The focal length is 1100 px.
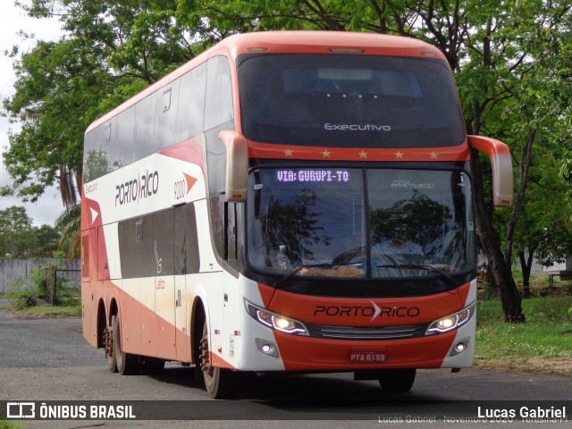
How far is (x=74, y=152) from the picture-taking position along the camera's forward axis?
37656mm

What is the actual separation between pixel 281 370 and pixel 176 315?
3437 mm

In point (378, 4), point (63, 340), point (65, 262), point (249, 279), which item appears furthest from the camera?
point (65, 262)

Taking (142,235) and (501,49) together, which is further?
(501,49)

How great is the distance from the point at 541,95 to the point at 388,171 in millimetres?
6945

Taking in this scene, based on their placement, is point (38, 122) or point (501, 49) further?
point (38, 122)

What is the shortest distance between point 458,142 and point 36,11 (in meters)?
28.2

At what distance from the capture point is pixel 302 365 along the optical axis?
37.8ft

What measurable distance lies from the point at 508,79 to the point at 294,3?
488 cm

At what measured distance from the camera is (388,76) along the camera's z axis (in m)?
12.4

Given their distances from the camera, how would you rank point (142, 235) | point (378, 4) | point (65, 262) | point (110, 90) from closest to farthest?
1. point (142, 235)
2. point (378, 4)
3. point (110, 90)
4. point (65, 262)

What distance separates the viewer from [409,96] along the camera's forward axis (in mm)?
12312

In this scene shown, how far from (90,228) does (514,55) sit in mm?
10587

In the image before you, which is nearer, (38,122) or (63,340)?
(63,340)

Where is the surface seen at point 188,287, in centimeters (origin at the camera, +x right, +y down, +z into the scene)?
(-125, 93, 1406)

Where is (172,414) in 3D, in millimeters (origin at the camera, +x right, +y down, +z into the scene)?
(-1224, 2146, 11797)

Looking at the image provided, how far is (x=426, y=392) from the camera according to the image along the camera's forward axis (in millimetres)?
14078

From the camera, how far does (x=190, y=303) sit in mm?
13891

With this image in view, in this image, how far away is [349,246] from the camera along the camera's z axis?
1173cm

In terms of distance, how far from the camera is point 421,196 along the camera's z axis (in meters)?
12.1

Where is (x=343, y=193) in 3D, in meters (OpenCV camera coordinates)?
(0.62, -0.23, 11.88)

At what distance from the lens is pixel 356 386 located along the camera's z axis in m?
15.6

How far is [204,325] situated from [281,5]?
38.6 ft
